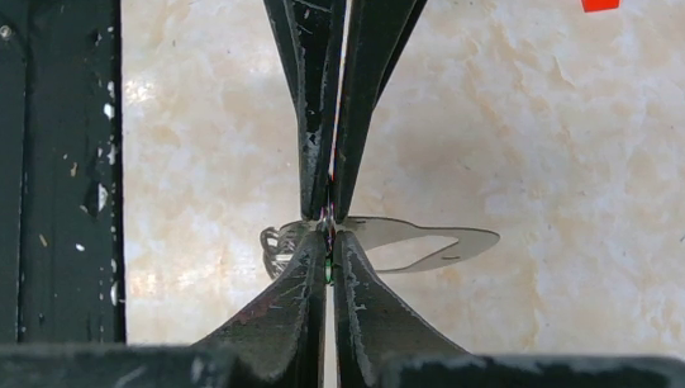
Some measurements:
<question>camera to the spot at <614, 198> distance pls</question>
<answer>Around 0.36 m.</answer>
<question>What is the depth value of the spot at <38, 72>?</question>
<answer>Around 0.39 m.</answer>
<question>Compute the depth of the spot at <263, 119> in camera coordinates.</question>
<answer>Around 0.38 m.</answer>
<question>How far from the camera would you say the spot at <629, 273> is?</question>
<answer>Around 0.35 m.</answer>
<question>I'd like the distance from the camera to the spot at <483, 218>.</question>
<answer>Around 0.36 m.</answer>
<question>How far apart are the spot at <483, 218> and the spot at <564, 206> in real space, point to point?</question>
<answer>Around 0.05 m.</answer>
